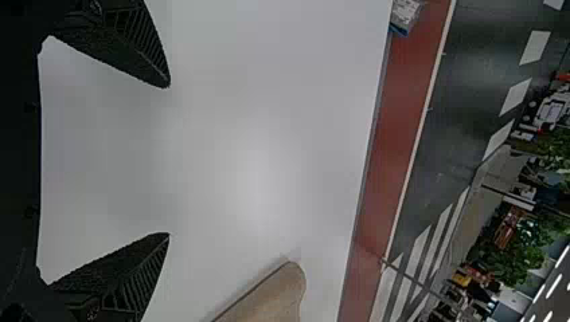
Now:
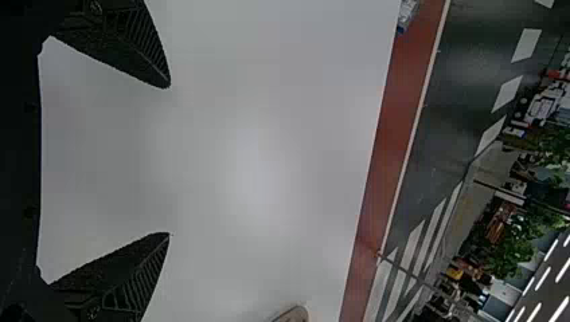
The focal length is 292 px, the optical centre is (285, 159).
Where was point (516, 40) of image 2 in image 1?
[525, 43]
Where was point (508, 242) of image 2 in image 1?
[518, 248]
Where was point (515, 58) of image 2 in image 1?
[523, 61]
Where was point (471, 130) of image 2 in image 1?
[477, 134]
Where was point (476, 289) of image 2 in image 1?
[484, 295]
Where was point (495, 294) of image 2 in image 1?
[504, 301]
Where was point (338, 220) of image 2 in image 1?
[329, 233]
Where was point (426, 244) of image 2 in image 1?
[433, 250]
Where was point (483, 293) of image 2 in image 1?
[491, 300]
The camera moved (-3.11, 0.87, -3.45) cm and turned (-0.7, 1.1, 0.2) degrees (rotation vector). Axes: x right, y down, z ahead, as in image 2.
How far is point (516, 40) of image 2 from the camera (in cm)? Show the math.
In image 1: (525, 43)
Lens distortion: small
Without the rotation = (525, 43) rotated by (0.7, -1.1, -0.2) degrees = (516, 40)
Parallax in x = 516 - 516 = 0 px, too small to triangulate
Estimated depth ~ 477.8 cm
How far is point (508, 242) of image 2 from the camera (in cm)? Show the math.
In image 1: (518, 248)
Lens distortion: small
Without the rotation = (518, 248) rotated by (0.7, -1.1, -0.2) degrees = (508, 242)
Parallax in x = 508 - 508 = 0 px, too small to triangulate
Estimated depth ~ 810.9 cm
